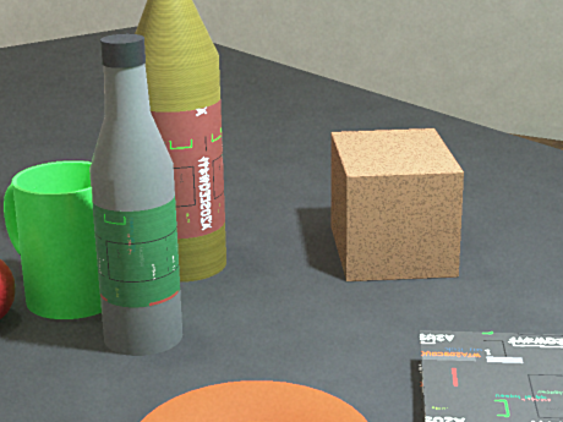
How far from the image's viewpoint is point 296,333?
82.0 centimetres

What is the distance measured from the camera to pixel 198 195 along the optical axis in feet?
2.899

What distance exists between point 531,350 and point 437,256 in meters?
0.175

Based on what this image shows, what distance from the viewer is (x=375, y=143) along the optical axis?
94.4 centimetres

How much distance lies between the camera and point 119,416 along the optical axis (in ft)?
2.342

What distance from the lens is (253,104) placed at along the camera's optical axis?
141.2 centimetres

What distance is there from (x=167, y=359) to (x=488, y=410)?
0.243m

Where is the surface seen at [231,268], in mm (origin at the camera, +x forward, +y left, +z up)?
(932, 43, -50)

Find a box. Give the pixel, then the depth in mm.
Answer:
(395, 204), 880 mm

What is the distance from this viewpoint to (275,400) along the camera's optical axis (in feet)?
2.329

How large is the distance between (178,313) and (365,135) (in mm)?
269

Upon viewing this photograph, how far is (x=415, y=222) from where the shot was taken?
88.6 centimetres

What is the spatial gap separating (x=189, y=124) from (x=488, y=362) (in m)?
0.305

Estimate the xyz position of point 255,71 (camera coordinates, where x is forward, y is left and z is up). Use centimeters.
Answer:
(157.6, 3.9, 20.6)

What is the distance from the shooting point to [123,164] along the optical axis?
0.739 metres

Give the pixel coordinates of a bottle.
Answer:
(185, 98)

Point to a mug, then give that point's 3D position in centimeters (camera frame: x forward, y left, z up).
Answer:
[55, 239], at (82.1, 17.4, -2.2)

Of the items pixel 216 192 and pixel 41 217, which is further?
pixel 216 192
